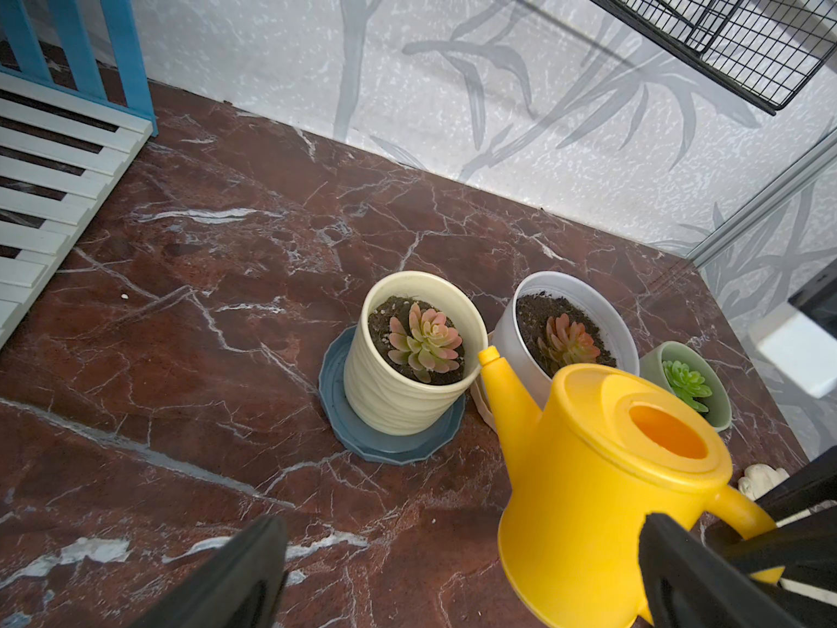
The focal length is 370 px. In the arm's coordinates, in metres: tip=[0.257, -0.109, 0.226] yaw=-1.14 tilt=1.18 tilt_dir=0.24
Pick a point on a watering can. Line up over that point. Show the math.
Watering can: pixel (619, 456)
Spot straight below the gripper: (325, 598)
Gap right in the image ~ 0.092 m
Gap up in the image ~ 0.041 m
Image right, in the arm's axes = (cos(yaw), sin(yaw)) = (cos(-1.14), sin(-1.14)) = (0.418, -0.909)
Image up, in the arm's axes = (-sin(yaw), cos(yaw)) = (0.909, 0.418)
Move = gap right * image right + gap up * image up = 0.092 * (0.418, -0.909) + 0.041 * (0.909, 0.418) = (0.076, -0.066) m
Goal = tip + move = (0.257, -0.109) + (0.076, -0.066) = (0.333, -0.175) m
Length of the move = sqrt(0.076**2 + (-0.066)**2) = 0.101 m
Lined up before moving (within 0.02 m)? 0.101 >= 0.02, so no
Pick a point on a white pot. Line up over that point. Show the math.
White pot: pixel (397, 403)
Spot straight below the gripper: (325, 598)
Gap right in the image ~ 0.016 m
Gap up in the image ~ 0.106 m
Image right, in the arm's axes = (cos(yaw), sin(yaw)) = (cos(-1.14), sin(-1.14)) = (0.418, -0.909)
Image up, in the arm's axes = (-sin(yaw), cos(yaw)) = (0.909, 0.418)
Move = gap right * image right + gap up * image up = 0.016 * (0.418, -0.909) + 0.106 * (0.909, 0.418) = (0.103, 0.030) m
Goal = tip + move = (0.257, -0.109) + (0.103, 0.030) = (0.360, -0.079) m
Length of the move = sqrt(0.103**2 + 0.030**2) = 0.107 m
Lined up before moving (within 0.02 m)? 0.107 >= 0.02, so no
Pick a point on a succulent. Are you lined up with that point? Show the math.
Succulent: pixel (688, 385)
Spot straight below the gripper: (325, 598)
Gap right in the image ~ 0.338 m
Gap up in the image ~ 0.186 m
Image right, in the arm's axes = (cos(yaw), sin(yaw)) = (cos(-1.14), sin(-1.14)) = (0.418, -0.909)
Image up, in the arm's axes = (-sin(yaw), cos(yaw)) = (0.909, 0.418)
Move = gap right * image right + gap up * image up = 0.338 * (0.418, -0.909) + 0.186 * (0.909, 0.418) = (0.310, -0.229) m
Goal = tip + move = (0.257, -0.109) + (0.310, -0.229) = (0.567, -0.338) m
Length of the move = sqrt(0.310**2 + (-0.229)**2) = 0.385 m
Lined up (within 0.02 m)? 0.385 >= 0.02, so no
